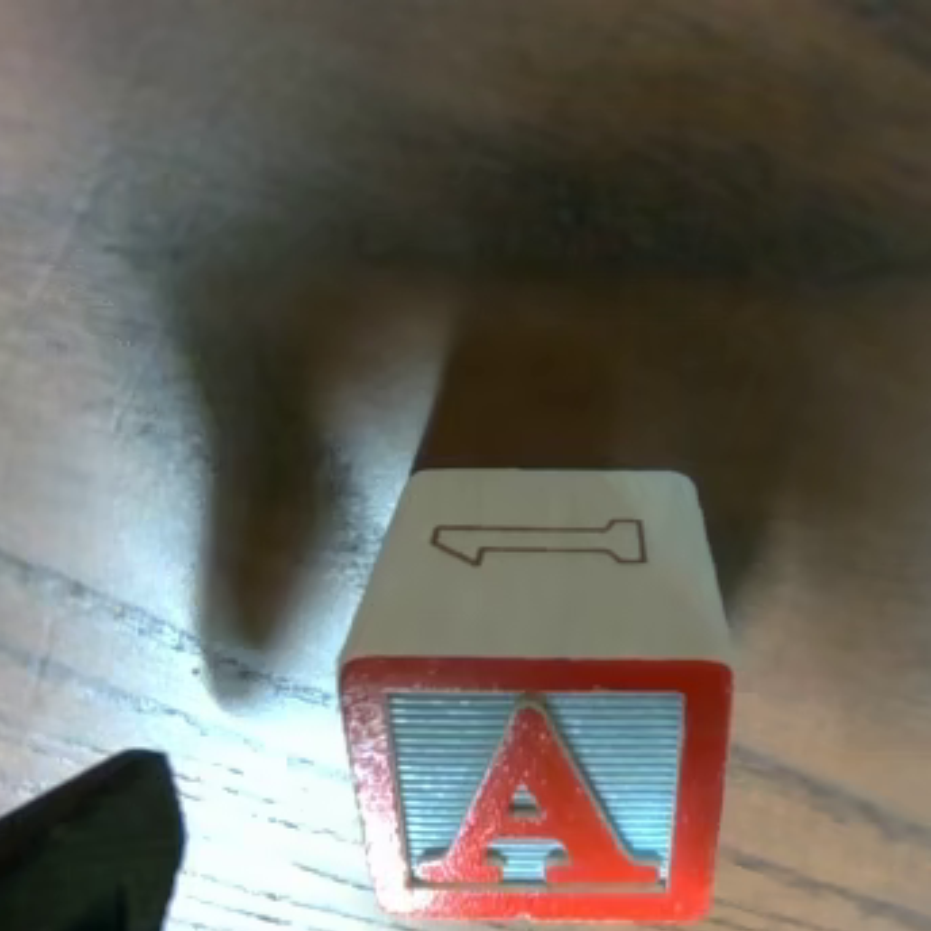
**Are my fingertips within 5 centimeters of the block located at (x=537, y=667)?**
Yep

